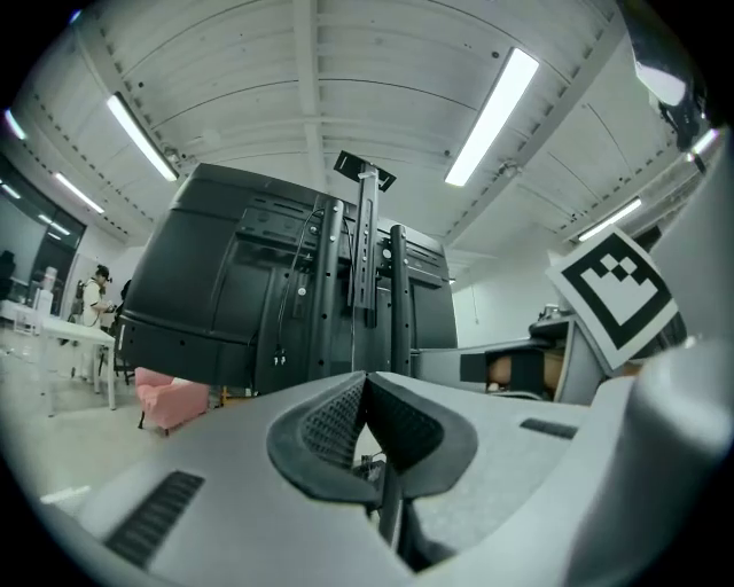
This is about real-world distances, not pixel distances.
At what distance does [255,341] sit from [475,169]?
5.986 ft

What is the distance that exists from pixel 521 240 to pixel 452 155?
2.149 m

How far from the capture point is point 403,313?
0.441 m

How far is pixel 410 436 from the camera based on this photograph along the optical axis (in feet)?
0.226

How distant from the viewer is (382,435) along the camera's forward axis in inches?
3.50

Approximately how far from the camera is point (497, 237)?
255.0cm

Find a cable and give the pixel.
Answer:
(283, 300)

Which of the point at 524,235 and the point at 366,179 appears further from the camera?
the point at 524,235

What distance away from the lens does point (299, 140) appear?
4.280 feet

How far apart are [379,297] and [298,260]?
25.7cm

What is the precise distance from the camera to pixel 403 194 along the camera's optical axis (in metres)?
2.013

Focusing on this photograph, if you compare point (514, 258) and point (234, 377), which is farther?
point (514, 258)

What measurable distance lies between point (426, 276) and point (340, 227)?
34.3 centimetres

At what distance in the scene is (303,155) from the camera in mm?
1476

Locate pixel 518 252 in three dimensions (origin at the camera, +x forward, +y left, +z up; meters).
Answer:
(2.463, -2.717, 0.702)

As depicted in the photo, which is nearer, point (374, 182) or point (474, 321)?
point (374, 182)

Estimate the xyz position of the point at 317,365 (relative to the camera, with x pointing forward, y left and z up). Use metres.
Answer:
(0.311, 0.094, -0.140)

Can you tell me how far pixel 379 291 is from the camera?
0.540 m
